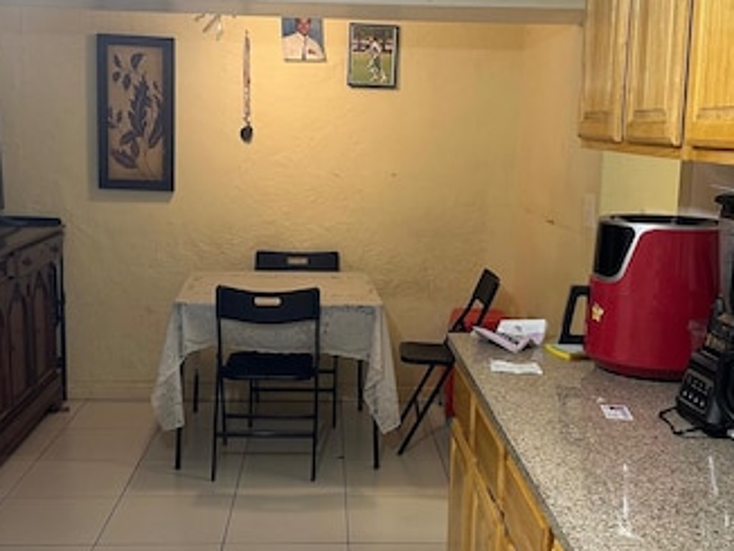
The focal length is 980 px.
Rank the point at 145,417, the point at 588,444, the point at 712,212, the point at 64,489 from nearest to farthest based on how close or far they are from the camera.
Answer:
the point at 588,444 → the point at 712,212 → the point at 64,489 → the point at 145,417

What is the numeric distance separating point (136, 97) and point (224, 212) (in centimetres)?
76

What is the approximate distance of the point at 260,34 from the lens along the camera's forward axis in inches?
204

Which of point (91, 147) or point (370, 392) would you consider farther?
point (91, 147)

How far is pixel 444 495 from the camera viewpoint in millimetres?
4055

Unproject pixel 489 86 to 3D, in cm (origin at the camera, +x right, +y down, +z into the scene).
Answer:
(67, -103, 529)

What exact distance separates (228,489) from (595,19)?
2.50m

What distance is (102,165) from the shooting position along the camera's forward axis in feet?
17.4

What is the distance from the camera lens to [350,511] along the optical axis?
3.89 meters

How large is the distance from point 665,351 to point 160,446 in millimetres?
2933

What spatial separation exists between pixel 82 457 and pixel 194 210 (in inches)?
60.0

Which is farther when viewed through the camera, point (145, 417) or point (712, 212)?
point (145, 417)

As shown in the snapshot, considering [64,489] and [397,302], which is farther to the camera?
[397,302]

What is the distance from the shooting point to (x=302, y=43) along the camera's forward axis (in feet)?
17.1

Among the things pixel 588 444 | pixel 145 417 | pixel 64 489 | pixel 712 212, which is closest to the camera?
pixel 588 444

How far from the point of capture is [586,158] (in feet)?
13.2

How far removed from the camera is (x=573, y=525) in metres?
1.51

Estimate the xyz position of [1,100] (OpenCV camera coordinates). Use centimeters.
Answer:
(-193, -93, 519)

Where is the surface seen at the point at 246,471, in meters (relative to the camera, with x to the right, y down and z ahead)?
(-0.53, 0.86, 4.31)

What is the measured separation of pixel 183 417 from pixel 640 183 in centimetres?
240

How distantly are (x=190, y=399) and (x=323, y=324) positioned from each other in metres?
1.23

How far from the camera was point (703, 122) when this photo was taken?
6.17 ft

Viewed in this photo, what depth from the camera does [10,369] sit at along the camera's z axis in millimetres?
4384
